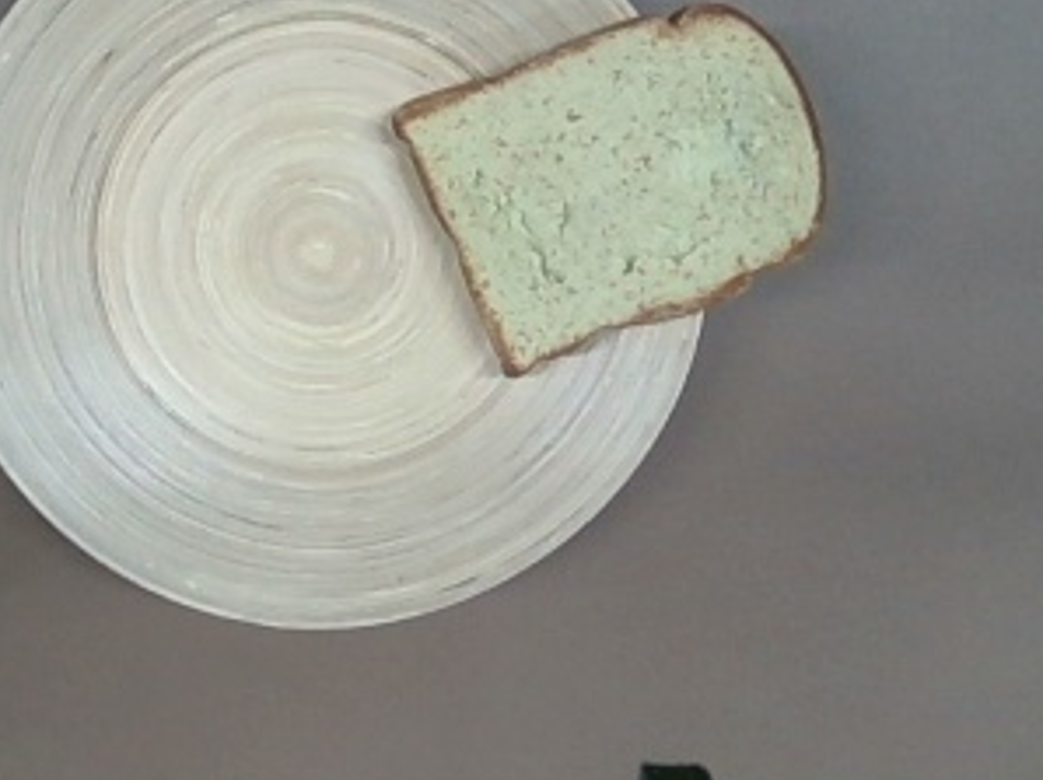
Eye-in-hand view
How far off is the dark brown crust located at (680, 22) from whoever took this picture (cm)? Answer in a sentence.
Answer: From where the picture was taken, the dark brown crust located at (680, 22) is about 48.6 cm away.
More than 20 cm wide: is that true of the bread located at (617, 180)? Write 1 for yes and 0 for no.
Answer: 0
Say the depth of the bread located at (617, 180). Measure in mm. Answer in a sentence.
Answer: Along the camera's viewing axis, the bread located at (617, 180) is 505 mm out.
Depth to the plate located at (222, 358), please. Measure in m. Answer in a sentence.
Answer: The plate located at (222, 358) lies at roughly 0.557 m from the camera.
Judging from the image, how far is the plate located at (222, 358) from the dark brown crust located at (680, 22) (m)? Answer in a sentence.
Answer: As the crow flies, the plate located at (222, 358) to the dark brown crust located at (680, 22) is 0.222 m.
